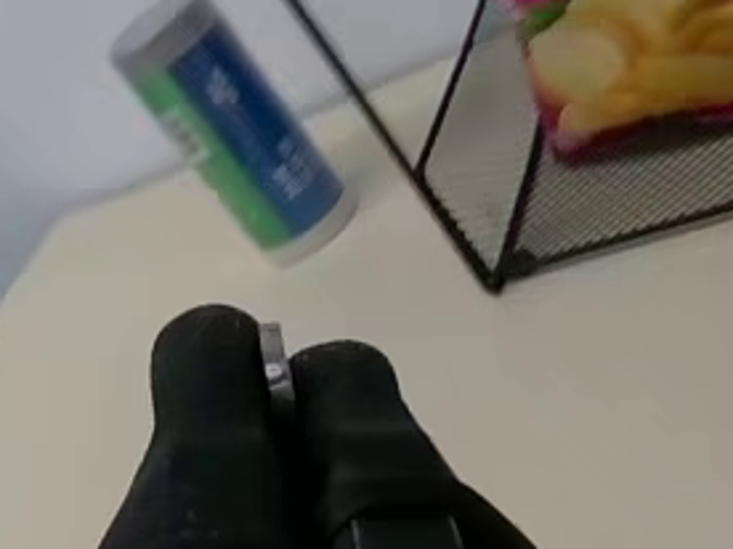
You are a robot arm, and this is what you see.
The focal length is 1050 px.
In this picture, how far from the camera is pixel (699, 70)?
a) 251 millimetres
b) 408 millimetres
b
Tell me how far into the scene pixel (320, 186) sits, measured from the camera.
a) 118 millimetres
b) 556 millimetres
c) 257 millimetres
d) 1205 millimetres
b
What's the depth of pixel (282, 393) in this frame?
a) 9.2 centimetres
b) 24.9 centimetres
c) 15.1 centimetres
a
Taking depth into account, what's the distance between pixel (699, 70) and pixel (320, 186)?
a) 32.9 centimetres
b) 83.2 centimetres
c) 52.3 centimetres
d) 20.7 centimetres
d
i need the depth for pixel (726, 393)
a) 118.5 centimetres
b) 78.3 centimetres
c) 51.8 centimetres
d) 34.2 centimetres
d
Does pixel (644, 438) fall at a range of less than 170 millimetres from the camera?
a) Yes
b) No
b
